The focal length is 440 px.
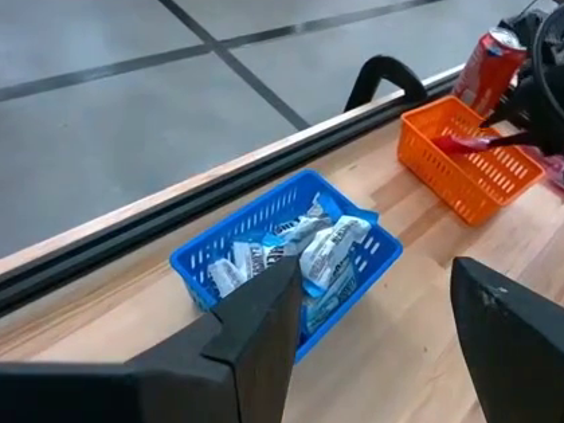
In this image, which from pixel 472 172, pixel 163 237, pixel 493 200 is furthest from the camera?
pixel 472 172

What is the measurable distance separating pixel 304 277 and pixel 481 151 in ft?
0.976

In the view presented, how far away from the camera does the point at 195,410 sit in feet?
0.162

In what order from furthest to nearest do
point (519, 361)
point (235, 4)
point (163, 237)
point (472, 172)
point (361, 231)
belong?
1. point (235, 4)
2. point (472, 172)
3. point (163, 237)
4. point (361, 231)
5. point (519, 361)

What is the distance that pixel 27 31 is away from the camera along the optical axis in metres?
1.925

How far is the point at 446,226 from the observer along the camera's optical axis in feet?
1.518

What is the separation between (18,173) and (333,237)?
1.412 m

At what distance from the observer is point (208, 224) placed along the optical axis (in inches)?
15.85

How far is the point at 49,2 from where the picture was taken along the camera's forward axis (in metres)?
2.093

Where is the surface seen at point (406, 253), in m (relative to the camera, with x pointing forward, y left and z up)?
(0.428, -0.126, -0.042)

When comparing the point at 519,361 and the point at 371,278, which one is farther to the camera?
the point at 371,278

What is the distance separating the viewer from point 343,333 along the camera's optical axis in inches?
14.20

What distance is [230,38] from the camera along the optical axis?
2233 millimetres

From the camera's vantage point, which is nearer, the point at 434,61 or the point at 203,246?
the point at 203,246

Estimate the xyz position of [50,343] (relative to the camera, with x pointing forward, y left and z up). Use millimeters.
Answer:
(319, 156, -89)

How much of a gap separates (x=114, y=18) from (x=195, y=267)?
84.46 inches

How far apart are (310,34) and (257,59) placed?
18.62 inches

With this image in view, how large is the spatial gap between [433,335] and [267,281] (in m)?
0.329

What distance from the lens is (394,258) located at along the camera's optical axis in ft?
1.137

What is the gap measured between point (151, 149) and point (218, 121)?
1.009 feet

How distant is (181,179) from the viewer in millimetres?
1574

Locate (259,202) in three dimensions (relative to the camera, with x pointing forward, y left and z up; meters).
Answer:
(0.360, 0.017, 0.008)

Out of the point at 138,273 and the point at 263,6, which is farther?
the point at 263,6
